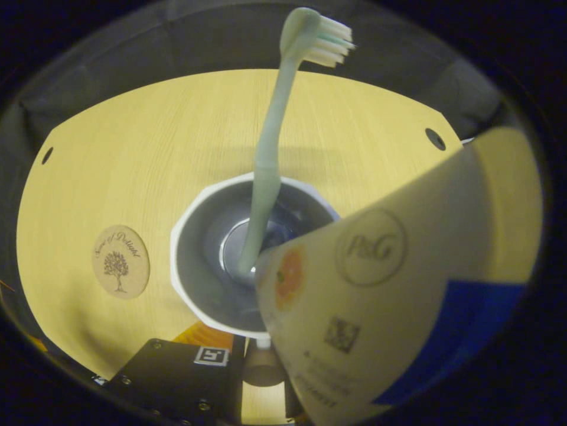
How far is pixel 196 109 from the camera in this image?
0.673 ft

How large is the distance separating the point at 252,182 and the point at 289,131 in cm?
15.8

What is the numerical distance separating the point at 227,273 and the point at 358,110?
0.293m

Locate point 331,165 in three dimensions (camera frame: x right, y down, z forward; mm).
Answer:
(52, -57, 196)

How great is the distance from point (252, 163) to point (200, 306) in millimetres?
162

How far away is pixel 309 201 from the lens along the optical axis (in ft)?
0.277

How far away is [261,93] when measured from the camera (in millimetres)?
224

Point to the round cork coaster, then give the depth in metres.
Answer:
(120, 261), 0.137 metres

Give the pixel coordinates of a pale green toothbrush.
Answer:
[269, 148]

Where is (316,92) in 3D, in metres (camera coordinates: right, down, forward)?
(0.057, -0.209, 0.235)

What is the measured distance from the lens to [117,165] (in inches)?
6.64

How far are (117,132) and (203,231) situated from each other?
0.913 ft

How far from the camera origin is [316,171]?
0.192 metres

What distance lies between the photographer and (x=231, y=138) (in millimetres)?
196

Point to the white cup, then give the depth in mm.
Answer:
[183, 248], 73 mm

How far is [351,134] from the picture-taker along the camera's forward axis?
21.4 centimetres

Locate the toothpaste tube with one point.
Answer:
(384,284)

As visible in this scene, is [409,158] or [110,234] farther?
[409,158]

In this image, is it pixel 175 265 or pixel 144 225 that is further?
pixel 144 225

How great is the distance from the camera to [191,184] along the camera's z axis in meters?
0.175

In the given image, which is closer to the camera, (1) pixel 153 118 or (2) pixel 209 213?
(2) pixel 209 213
